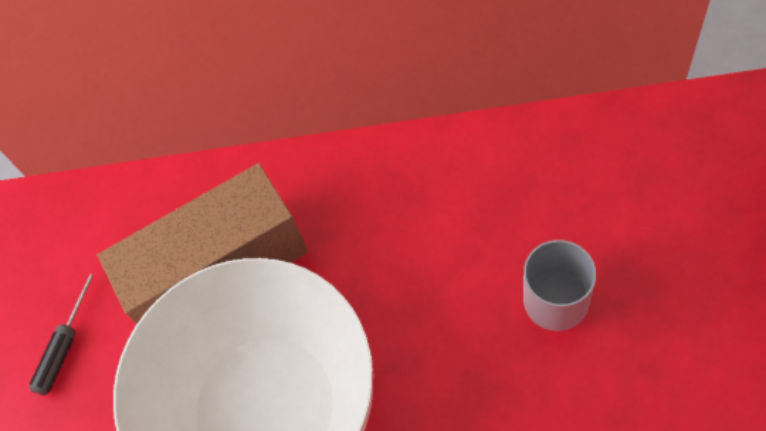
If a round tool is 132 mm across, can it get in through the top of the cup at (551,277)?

Nope

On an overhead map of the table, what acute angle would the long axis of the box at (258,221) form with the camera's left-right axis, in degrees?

31

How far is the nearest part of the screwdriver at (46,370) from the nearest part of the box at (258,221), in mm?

37

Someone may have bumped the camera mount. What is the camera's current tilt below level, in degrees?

63

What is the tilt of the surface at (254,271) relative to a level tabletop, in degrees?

81

